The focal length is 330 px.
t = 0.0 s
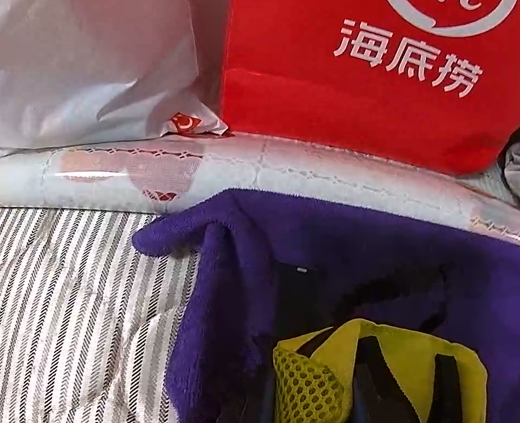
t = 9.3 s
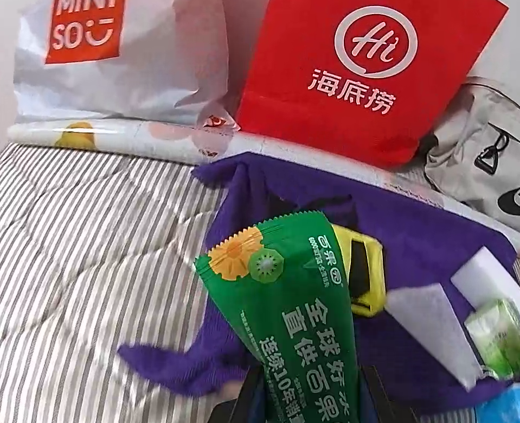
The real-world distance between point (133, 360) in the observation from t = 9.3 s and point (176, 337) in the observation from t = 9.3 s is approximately 1.8 inches.
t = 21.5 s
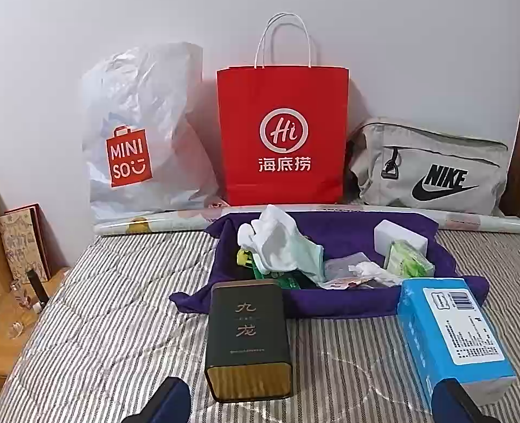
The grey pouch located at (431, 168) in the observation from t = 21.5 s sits 22.7 inches from the camera.
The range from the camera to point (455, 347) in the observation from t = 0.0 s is 5.0 inches.
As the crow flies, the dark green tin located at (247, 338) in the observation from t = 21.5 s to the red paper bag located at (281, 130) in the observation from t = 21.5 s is 15.9 inches.
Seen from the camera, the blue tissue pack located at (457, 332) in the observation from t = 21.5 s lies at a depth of 11.1 inches.
